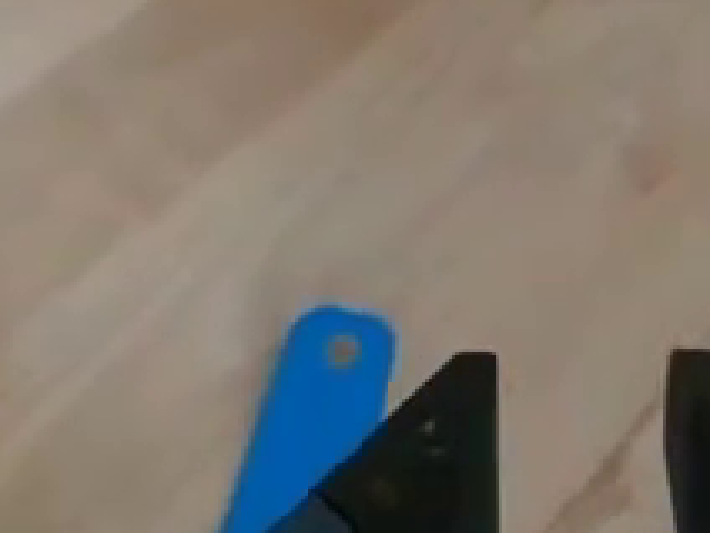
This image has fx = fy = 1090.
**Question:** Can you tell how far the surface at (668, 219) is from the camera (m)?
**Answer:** 0.340 m

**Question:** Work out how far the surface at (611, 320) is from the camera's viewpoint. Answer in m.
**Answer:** 0.329 m

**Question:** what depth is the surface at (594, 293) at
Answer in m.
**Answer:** 0.329 m

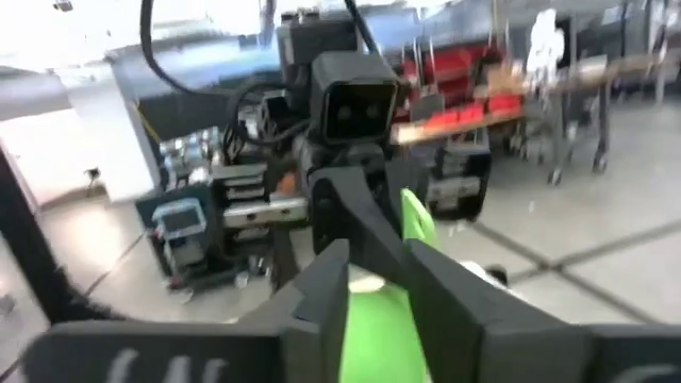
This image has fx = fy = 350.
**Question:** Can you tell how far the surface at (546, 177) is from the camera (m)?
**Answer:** 3.565 m

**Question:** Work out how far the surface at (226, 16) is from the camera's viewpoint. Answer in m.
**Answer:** 4.178 m

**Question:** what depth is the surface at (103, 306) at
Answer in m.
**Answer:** 0.579 m

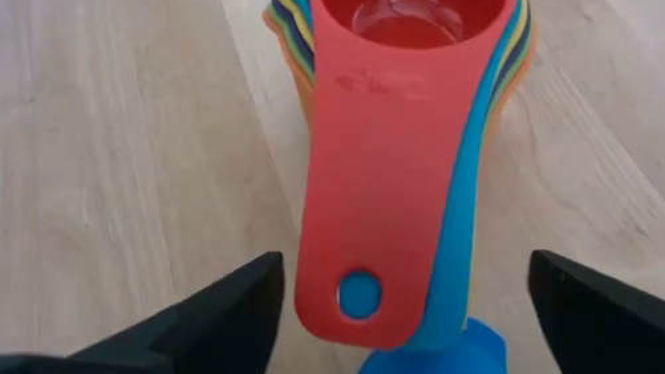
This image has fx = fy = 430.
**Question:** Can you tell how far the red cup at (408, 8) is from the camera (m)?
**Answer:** 0.147 m

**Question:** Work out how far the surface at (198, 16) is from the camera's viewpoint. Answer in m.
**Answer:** 0.223 m

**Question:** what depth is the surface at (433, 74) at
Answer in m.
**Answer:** 0.108 m

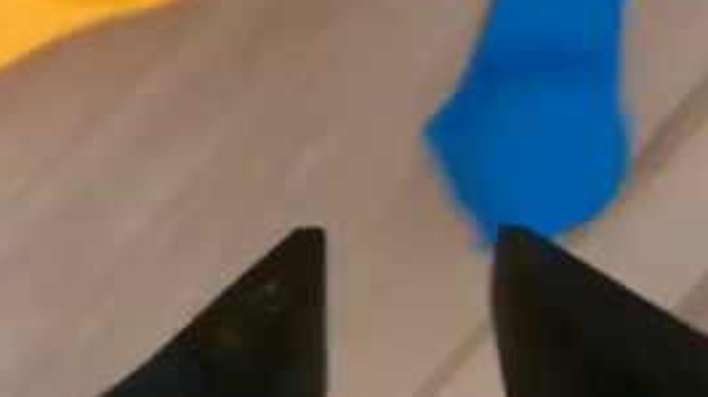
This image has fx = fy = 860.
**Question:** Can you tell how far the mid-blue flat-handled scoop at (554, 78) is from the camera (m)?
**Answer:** 0.227 m

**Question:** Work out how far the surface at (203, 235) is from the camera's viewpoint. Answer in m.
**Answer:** 0.233 m

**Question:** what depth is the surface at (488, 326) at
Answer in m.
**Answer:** 0.261 m

